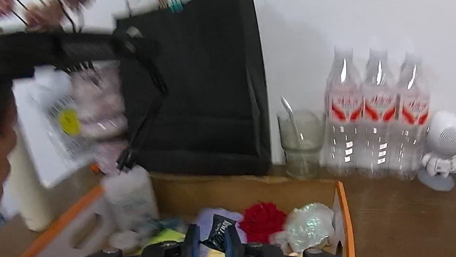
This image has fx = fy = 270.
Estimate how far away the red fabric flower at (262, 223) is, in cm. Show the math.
True span ≈ 4.6 cm
Opposite edges: (248, 207), (273, 234)
Span in the image = √((273 - 248)² + (234 - 207)²) = 37 px
Depth = focal length × true span / span in the image = 270 × 4.6 / 37 = 33.6 cm
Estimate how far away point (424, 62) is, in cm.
34.0
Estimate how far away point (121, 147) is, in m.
0.558
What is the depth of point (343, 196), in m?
0.278
